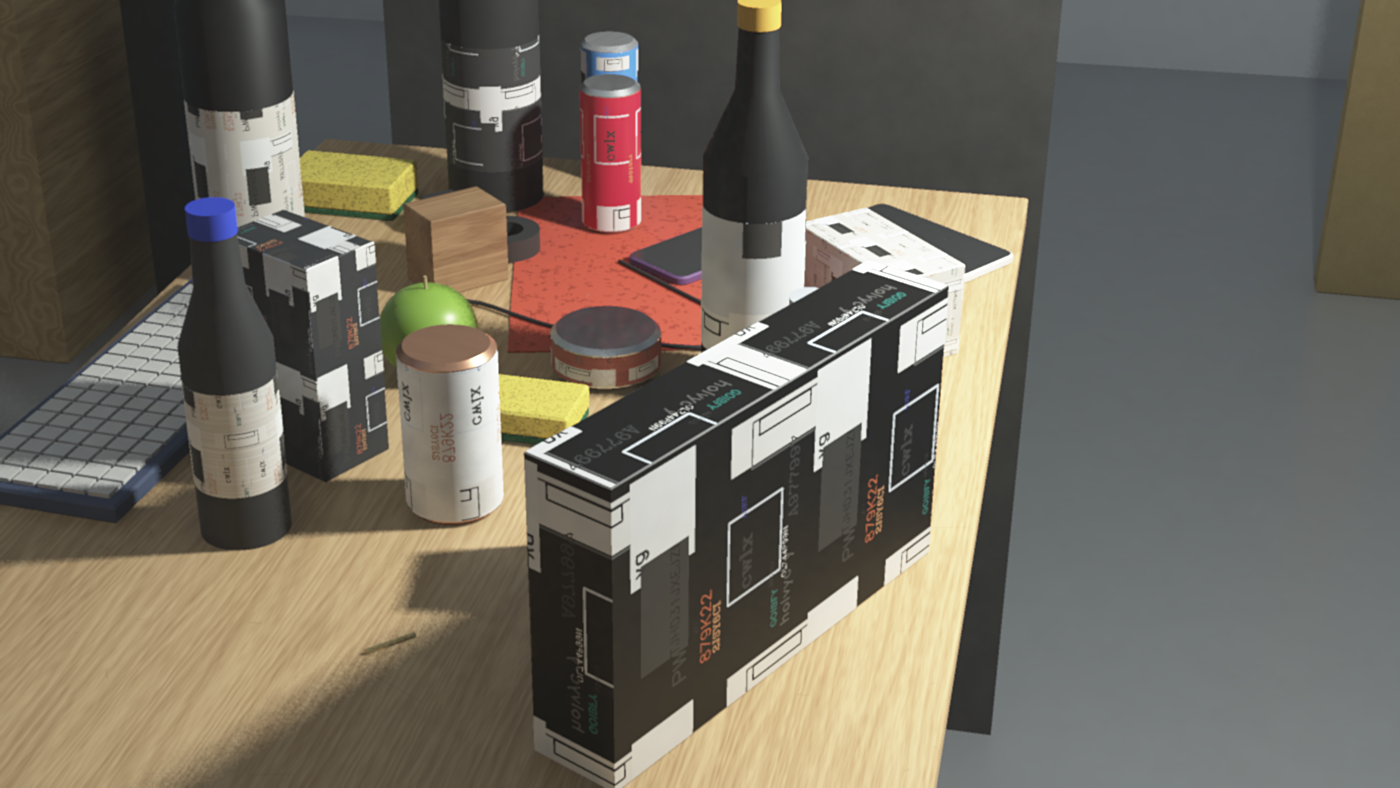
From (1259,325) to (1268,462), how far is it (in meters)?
0.491

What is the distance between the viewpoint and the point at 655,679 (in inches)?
42.62

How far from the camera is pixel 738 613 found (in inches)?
44.58

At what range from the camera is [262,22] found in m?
1.570

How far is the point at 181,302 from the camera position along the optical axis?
1.596m

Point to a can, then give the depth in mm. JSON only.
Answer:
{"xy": [610, 153], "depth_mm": 1726}

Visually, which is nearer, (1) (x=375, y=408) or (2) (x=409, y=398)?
(2) (x=409, y=398)

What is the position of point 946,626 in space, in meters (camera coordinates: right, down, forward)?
(0.153, 0.145, 1.231)

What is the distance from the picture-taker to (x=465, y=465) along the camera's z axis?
1.307 meters

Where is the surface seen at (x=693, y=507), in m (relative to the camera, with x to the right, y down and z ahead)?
(-0.003, 0.061, 1.061)

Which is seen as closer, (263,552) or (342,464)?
(263,552)

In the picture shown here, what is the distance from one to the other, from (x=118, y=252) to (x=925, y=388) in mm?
2440

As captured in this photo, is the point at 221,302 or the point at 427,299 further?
the point at 427,299

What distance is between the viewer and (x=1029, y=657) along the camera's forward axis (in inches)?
100.40

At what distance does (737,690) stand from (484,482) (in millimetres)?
260

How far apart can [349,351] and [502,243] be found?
329mm

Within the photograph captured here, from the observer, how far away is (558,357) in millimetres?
1505

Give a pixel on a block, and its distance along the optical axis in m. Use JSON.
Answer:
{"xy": [457, 239], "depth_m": 1.635}

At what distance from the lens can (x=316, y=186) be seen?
5.875 feet
